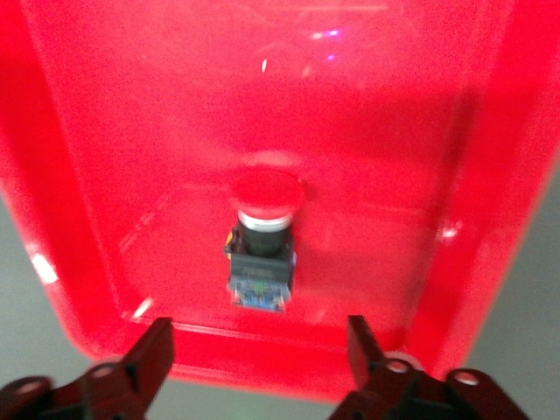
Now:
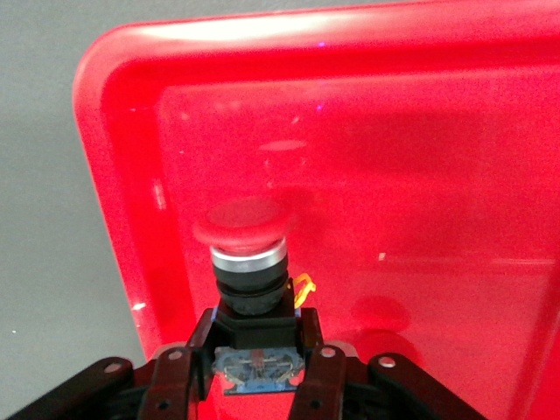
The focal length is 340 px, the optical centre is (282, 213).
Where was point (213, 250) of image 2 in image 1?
moved
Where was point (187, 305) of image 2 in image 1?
[55, 131]
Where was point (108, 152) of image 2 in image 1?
out of view
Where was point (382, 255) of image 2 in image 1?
[264, 63]
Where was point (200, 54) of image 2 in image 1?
out of view
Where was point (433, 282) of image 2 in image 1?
[324, 104]
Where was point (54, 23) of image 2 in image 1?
out of view
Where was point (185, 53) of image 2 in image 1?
out of view
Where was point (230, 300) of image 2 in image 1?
moved
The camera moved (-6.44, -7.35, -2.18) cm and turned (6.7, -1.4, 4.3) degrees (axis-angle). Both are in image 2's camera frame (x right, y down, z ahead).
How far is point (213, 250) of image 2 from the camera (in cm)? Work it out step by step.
Same point in image 1: it moved, so can't triangulate
Depth by eye ≈ 12.5 cm
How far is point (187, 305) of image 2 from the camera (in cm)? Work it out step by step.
Same point in image 1: (55, 131)
Lens distortion: small
With the camera's turn undone = (55, 131) rotated by (-6.7, 1.4, -4.3) degrees = (67, 189)
Shift in x = 67 - 187 = -120 px
Pixels from centre = 67 - 282 = -215 px
Depth = (focal length · move right - pixels from centre · move ahead) / shift = (340 · (-6.44) - (-215) · (-2.18)) / (-120) = (-2189.6 - 468.7) / (-120) = -2658.3 / (-120) = 22.2 cm
